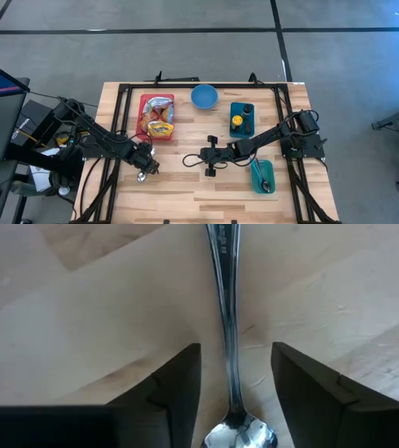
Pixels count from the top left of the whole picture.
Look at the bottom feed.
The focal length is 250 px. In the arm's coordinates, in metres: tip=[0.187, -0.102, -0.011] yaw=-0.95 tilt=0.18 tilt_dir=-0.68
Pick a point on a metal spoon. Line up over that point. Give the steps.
Metal spoon: pixel (223, 269)
Where the gripper would land: (238, 350)
Error right in the picture ≈ -0.007 m
Error up in the picture ≈ 0.037 m
Picture right, in the arm's axes = (cos(yaw), sin(yaw)) = (cos(-0.95), sin(-0.95)) = (0.582, -0.813)
Picture up, in the arm's axes = (-sin(yaw), cos(yaw)) = (0.813, 0.582)
Move = error right * picture right + error up * picture up = -0.007 * (0.582, -0.813) + 0.037 * (0.813, 0.582) = (0.026, 0.027) m
New position = tip + move = (0.187, -0.102) + (0.026, 0.027) = (0.213, -0.075) m
Length of the move = sqrt(0.026^2 + 0.027^2) = 0.037 m
Lined up before moving (within 0.02 m)? 0.037 >= 0.02, so no
